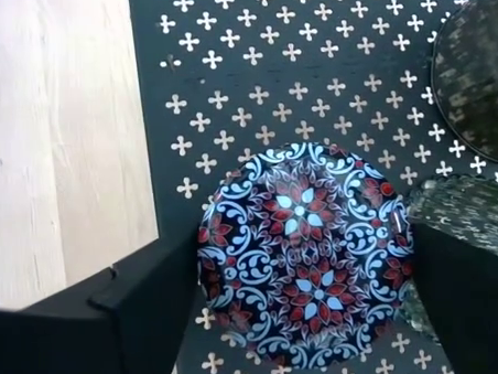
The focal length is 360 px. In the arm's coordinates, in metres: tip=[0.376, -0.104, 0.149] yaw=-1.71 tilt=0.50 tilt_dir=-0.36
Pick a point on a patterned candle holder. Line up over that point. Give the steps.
Patterned candle holder: pixel (303, 252)
Going straight down, the gripper lands at: (309, 238)
Error right in the image ~ -0.005 m
Error up in the image ~ -0.004 m
Image right, in the arm's axes = (cos(yaw), sin(yaw)) = (cos(-1.71), sin(-1.71)) = (-0.139, -0.990)
Image up, in the arm's axes = (-sin(yaw), cos(yaw)) = (0.990, -0.139)
Move = error right * image right + error up * image up = -0.005 * (-0.139, -0.990) + (-0.004) * (0.990, -0.139) = (-0.003, 0.006) m
Target = tip + move = (0.376, -0.104) + (-0.003, 0.006) = (0.373, -0.098) m
Length of the move = sqrt((-0.003)**2 + 0.006**2) = 0.007 m
Lined up to begin with (within 0.02 m)? 0.007 < 0.02, so yes
